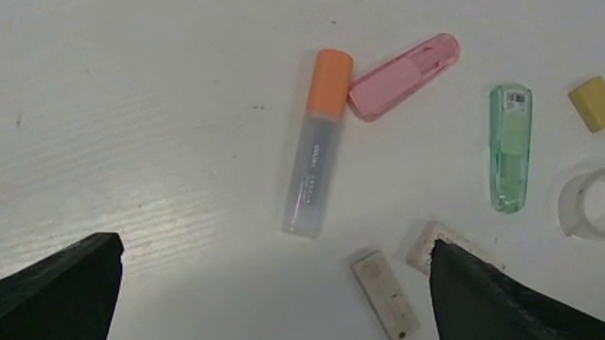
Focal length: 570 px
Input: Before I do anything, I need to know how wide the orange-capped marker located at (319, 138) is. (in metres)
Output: 0.023 metres
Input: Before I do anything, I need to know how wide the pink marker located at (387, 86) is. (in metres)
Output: 0.025 metres
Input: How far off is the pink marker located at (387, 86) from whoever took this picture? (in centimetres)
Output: 36.1 centimetres
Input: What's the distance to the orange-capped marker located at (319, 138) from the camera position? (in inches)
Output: 14.2 inches
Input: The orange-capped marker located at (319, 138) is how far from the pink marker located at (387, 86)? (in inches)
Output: 2.1 inches
